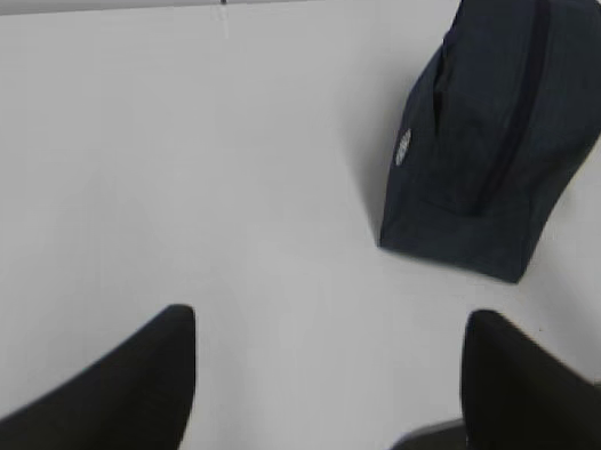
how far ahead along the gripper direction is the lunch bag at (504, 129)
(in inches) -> About 9.3 inches.
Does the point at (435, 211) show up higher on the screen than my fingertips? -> Yes.
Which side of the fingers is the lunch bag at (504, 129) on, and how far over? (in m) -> 0.109 metres right.
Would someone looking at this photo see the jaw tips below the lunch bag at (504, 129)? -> Yes.
